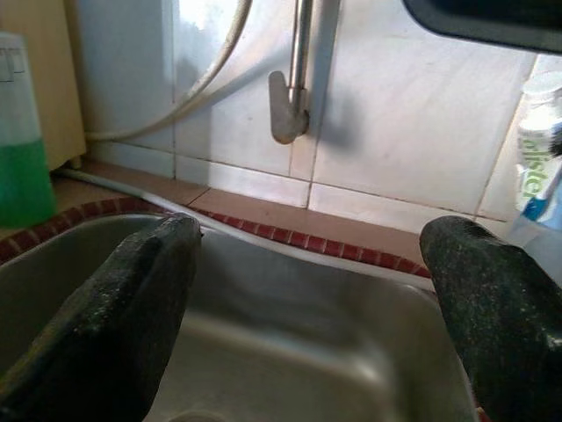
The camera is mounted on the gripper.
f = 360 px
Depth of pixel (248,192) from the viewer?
around 46.8 centimeters
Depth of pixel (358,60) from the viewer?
around 37.4 centimeters
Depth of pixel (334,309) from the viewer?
around 39.0 centimeters
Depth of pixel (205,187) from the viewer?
around 47.8 centimeters
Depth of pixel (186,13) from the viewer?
around 40.6 centimeters
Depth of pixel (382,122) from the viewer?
around 39.1 centimeters
